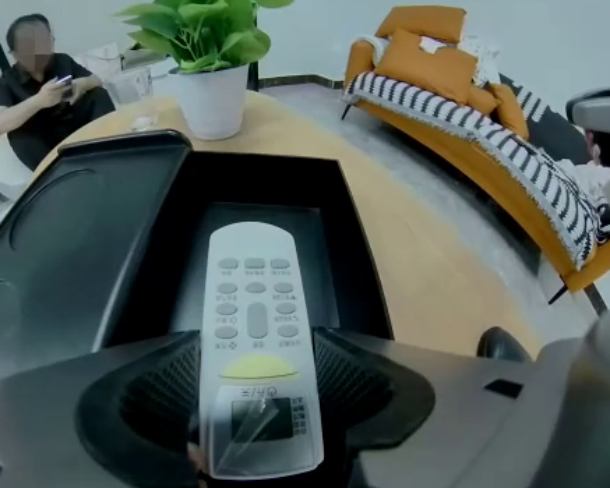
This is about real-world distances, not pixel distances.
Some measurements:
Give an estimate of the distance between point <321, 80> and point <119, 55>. 74.0 in
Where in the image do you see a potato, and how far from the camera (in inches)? This photo doesn't show any potato.
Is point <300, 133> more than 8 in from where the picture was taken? yes
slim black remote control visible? no
